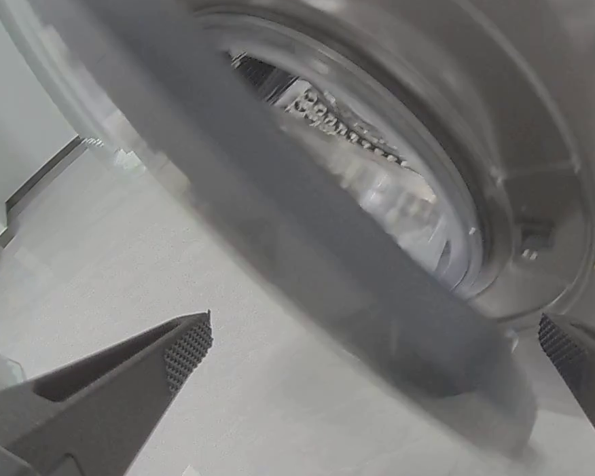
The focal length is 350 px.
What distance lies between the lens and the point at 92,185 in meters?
2.21

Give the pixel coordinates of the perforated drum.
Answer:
(352, 144)

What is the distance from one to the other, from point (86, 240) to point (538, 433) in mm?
1872

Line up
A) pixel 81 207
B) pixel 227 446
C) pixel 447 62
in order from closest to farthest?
pixel 447 62
pixel 227 446
pixel 81 207

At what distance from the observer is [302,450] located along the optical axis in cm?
62.9

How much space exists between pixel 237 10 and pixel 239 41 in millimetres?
18

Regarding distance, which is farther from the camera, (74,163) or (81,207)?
(74,163)

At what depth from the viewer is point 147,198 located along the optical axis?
5.376 feet

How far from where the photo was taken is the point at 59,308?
1.39m

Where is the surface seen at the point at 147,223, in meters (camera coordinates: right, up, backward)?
(-0.627, 0.042, -1.482)

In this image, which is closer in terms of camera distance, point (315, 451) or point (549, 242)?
point (549, 242)

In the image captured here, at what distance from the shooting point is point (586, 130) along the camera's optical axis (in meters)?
0.10

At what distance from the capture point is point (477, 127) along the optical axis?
0.436ft

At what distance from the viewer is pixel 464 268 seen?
0.23 m

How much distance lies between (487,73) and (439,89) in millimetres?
25

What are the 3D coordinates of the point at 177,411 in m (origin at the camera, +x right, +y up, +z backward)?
(-0.281, -0.408, -0.814)

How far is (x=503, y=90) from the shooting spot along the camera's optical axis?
0.351 ft

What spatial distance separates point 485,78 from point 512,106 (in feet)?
0.05
